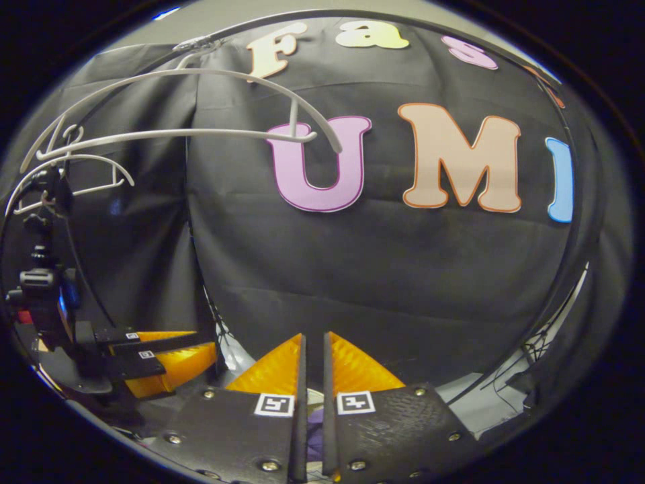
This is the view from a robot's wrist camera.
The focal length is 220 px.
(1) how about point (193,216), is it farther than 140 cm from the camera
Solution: nope
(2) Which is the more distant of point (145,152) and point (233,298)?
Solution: point (233,298)
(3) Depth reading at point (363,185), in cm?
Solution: 54.0 cm
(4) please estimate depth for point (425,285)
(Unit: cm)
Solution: 55.8 cm
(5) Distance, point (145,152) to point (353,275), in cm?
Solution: 77.8 cm
